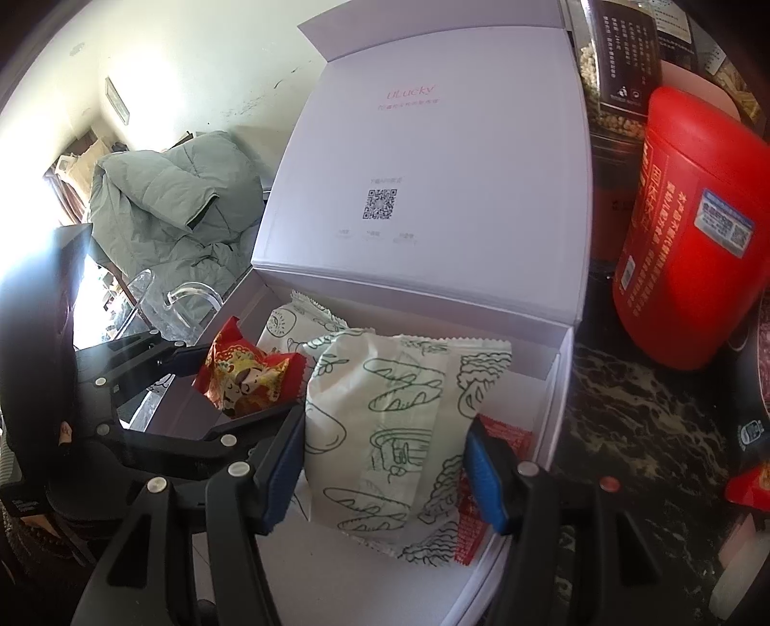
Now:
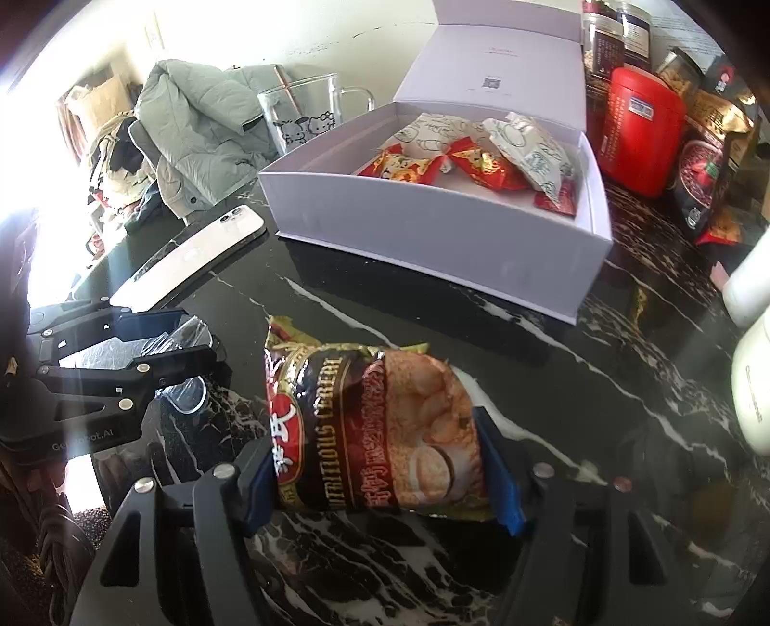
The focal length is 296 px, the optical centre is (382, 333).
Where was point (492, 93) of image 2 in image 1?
[378, 237]
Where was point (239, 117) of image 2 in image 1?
[181, 215]
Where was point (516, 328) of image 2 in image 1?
out of view
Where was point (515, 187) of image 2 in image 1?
hidden
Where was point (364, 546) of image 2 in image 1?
out of view
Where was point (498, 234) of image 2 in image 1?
out of view
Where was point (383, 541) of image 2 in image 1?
out of view
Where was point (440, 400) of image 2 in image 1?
out of view
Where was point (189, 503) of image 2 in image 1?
on the gripper
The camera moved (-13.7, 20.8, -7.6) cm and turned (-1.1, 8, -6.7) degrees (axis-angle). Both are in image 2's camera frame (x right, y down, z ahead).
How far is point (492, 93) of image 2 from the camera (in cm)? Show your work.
Same point in image 1: (378, 237)
Lens distortion: too large to triangulate
Estimated depth ~ 22.8 cm
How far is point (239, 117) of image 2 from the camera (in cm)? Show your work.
Same point in image 1: (181, 215)
Lens distortion: too large to triangulate
Estimated depth ~ 53.7 cm
